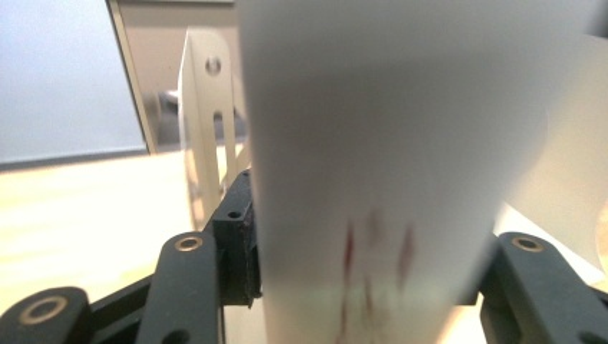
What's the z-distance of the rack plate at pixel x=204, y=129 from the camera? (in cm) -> 22.1 cm.
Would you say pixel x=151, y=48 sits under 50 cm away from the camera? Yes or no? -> No.
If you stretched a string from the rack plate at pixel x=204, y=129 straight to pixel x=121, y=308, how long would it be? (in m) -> 0.172 m.
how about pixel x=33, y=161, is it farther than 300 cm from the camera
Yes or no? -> No.
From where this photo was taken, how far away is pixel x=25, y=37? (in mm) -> 1059 mm.
